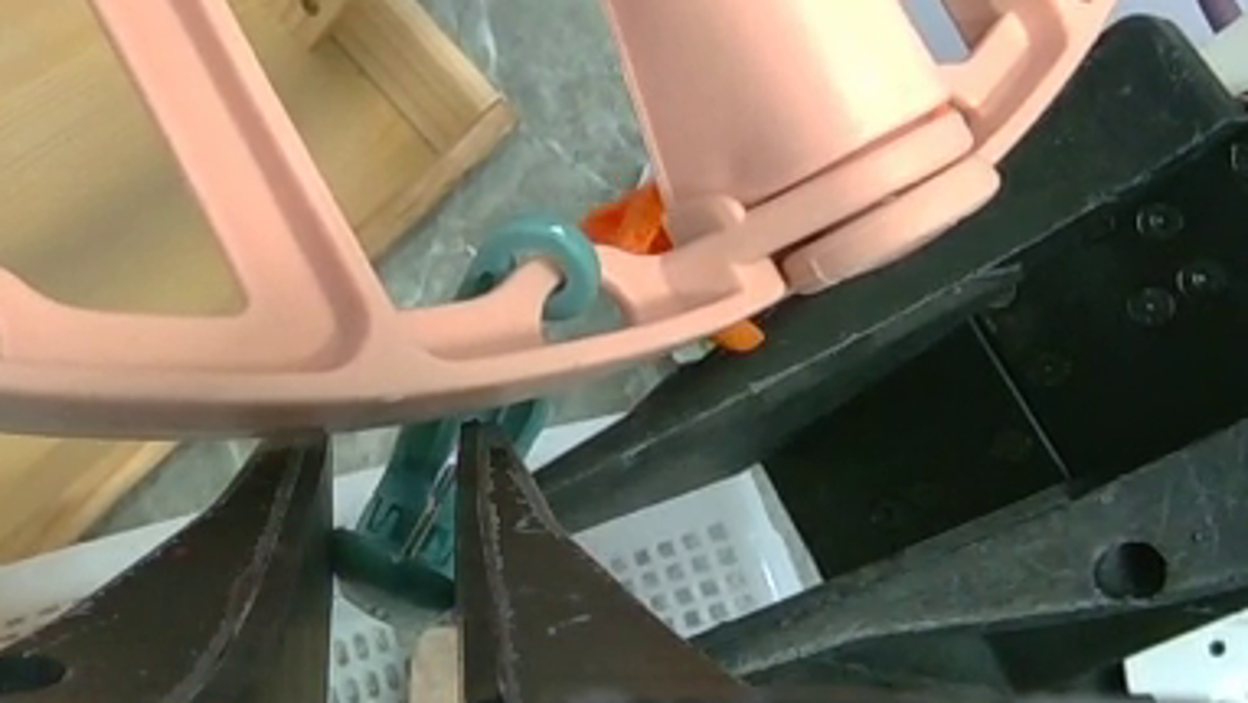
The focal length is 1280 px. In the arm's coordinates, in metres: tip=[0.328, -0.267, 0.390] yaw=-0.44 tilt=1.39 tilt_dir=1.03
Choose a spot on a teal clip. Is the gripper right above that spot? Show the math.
Teal clip: at (393, 550)
Where the gripper would land: (408, 441)
Gap right in the picture ≈ 0.000 m
Gap up in the picture ≈ -0.012 m
Picture right, in the arm's axes = (cos(yaw), sin(yaw)) = (cos(-0.44), sin(-0.44)) = (0.905, -0.426)
Picture up, in the arm's axes = (-sin(yaw), cos(yaw)) = (0.426, 0.905)
Move = gap right × picture right + gap up × picture up = 0.000 × (0.905, -0.426) + (-0.012) × (0.426, 0.905) = (-0.005, -0.011) m
Goal = tip + move = (0.328, -0.267) + (-0.005, -0.011) = (0.323, -0.278) m
Length of the move = √((-0.005)² + (-0.011)²) = 0.012 m
Lined up (within 0.02 m)? 0.012 < 0.02, so yes
